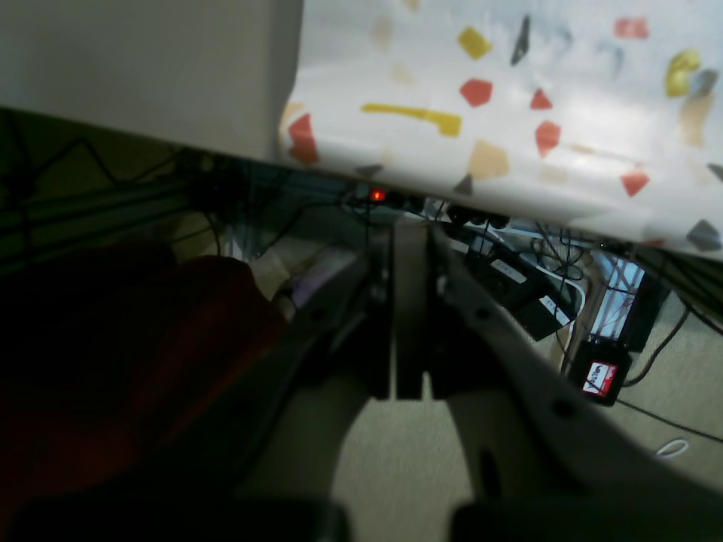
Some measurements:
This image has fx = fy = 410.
Say the depth of the point at 606,348. I need it in cm. Tell me briefly. -> Looks like 81.7 cm.
What's the depth of the point at 562,113 in this frame, in cm? Tell me briefly. -> Maybe 11.5 cm.
Am I right that the point at 697,184 is closer to the camera than the point at 680,305, or not? -> Yes
